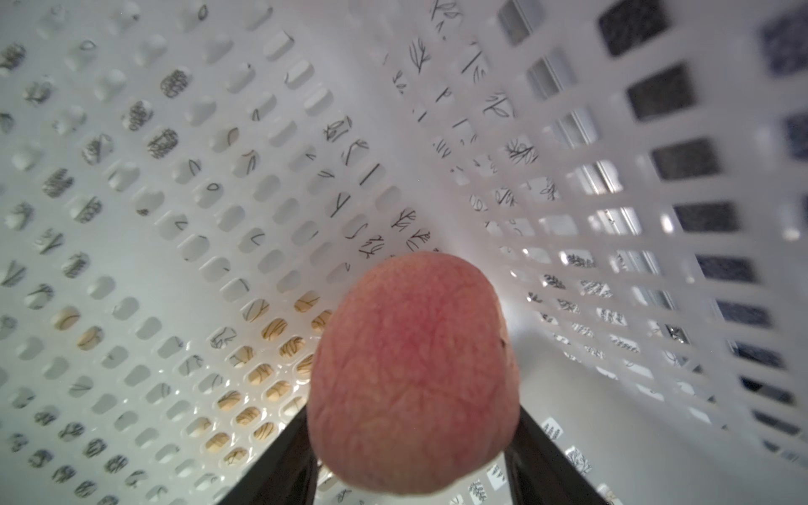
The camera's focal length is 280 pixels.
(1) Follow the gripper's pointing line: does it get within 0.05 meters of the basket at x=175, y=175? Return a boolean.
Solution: false
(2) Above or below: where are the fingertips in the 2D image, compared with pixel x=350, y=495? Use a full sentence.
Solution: In the 2D image, the fingertips are above pixel x=350, y=495.
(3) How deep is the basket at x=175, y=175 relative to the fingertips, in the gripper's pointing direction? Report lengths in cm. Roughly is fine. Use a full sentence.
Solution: Looking down the gripper's axis, the fingertips are behind the basket at x=175, y=175 by 3 centimeters.
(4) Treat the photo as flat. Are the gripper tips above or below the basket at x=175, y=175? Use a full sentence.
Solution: The gripper tips appear below the basket at x=175, y=175 in the photo.
